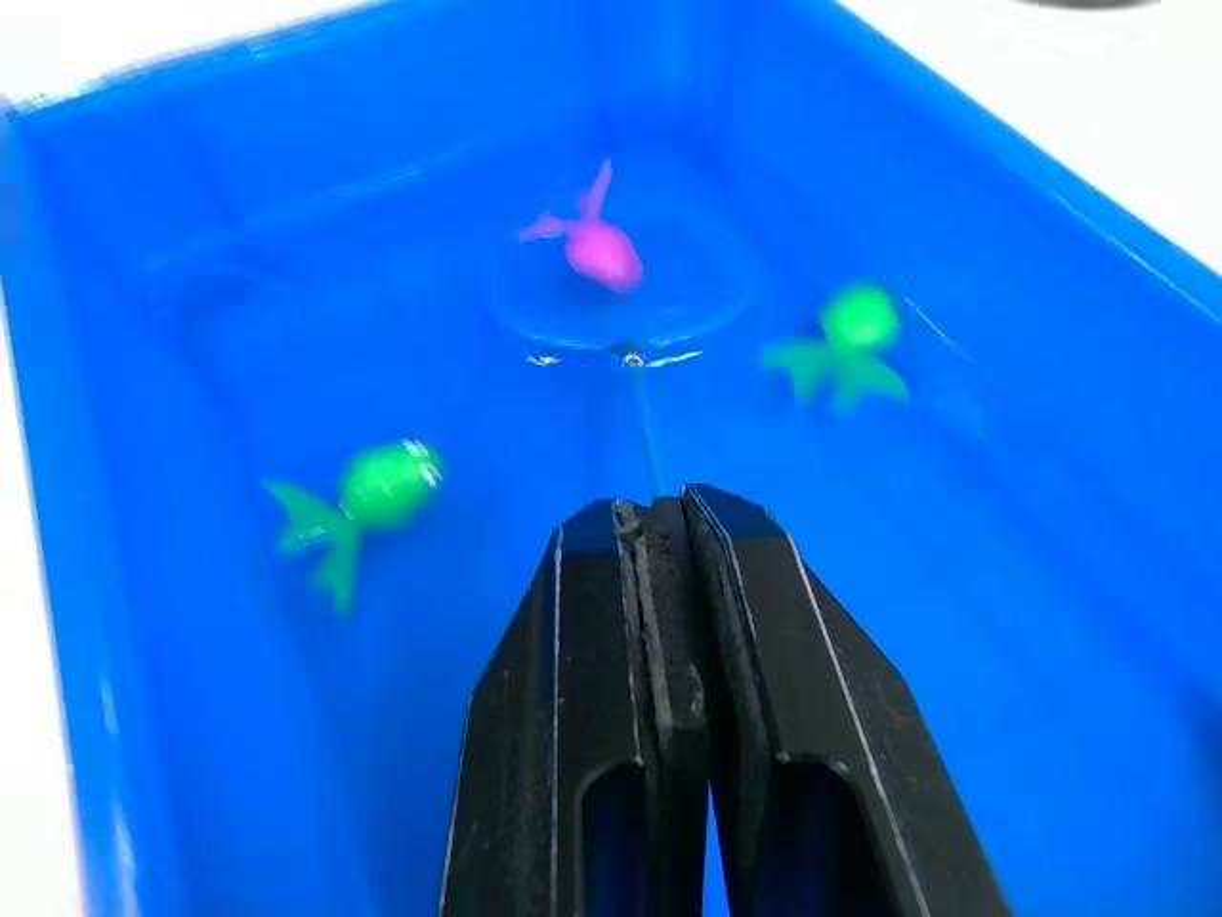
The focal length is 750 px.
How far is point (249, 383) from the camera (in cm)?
19.9
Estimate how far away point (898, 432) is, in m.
0.182
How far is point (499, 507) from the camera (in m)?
0.173
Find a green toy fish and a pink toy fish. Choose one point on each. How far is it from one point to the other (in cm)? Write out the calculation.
Green toy fish: pixel (860, 323), depth ~ 18.9 cm
Pink toy fish: pixel (600, 253), depth ~ 20.0 cm
Offset across the image ~ 6.9 cm
Depth offset = 20.0 - 18.9 = 1.1 cm
Total distance = sqrt(offset across the image**2 + depth offset**2) = sqrt(6.9**2 + 1.1**2) = 7.0 cm
